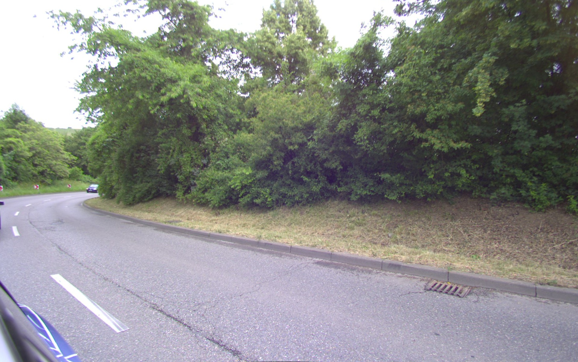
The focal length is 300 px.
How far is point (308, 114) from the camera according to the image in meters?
8.84

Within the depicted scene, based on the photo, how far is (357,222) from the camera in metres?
7.54

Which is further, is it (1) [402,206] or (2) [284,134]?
(2) [284,134]

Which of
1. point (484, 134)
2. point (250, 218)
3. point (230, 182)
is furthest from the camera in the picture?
point (230, 182)

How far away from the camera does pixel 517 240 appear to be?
538 centimetres

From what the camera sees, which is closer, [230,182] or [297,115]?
[297,115]

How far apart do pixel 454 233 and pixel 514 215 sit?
3.88 feet

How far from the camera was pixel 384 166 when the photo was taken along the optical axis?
790 cm

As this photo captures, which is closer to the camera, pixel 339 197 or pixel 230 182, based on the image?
pixel 339 197

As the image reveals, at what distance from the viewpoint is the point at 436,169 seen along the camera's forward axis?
23.9 ft

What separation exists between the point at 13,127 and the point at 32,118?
11.1 ft

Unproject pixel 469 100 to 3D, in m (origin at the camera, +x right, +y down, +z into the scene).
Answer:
(3.68, -1.53, 5.97)

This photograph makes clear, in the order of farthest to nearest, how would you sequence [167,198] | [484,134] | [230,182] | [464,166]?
1. [167,198]
2. [230,182]
3. [484,134]
4. [464,166]

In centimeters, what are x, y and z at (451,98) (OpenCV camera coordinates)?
(317, -150, 571)

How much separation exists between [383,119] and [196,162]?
864 cm

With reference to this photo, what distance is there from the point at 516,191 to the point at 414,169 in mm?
2140

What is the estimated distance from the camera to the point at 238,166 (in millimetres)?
11629

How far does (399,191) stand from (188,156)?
9067mm

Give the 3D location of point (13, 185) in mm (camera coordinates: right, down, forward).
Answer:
(-34921, 670, 38624)

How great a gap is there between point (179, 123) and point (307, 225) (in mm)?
8887

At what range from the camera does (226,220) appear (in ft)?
34.8

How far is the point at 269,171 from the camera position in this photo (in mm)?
10595

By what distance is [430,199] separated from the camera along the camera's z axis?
7.02 m
